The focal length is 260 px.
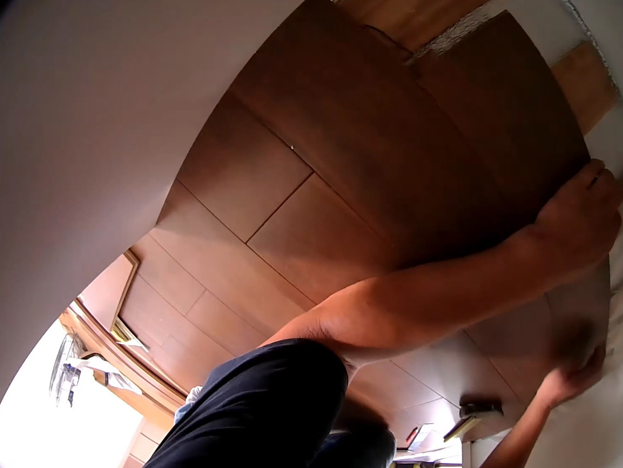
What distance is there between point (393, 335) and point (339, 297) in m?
0.07

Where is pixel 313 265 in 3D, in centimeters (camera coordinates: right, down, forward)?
(0.2, 3.5, 28.7)

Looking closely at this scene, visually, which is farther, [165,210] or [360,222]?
[165,210]

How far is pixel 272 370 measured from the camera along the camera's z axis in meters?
0.19

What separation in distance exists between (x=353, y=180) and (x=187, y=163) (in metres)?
0.18

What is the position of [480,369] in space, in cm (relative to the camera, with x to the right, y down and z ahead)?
(27.7, 22.2, 31.7)

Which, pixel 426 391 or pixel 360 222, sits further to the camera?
pixel 426 391

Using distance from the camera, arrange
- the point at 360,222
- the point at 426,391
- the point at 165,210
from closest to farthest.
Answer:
the point at 360,222, the point at 165,210, the point at 426,391

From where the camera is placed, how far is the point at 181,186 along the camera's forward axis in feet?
0.91

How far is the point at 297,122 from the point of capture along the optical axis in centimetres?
21.4

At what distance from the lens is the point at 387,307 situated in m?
0.21

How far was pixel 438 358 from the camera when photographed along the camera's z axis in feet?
1.05

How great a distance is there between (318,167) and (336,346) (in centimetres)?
16.3

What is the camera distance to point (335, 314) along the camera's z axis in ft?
0.75

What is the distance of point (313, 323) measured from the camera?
231mm

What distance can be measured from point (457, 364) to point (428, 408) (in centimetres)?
19.5

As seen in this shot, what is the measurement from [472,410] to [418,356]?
275 mm

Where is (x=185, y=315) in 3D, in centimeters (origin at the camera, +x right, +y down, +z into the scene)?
(-23.3, 14.6, 41.7)

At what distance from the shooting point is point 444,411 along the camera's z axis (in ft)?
1.37

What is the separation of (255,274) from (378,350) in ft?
0.57

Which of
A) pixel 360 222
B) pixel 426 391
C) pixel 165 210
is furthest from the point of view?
pixel 426 391

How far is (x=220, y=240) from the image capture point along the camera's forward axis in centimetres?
30.2
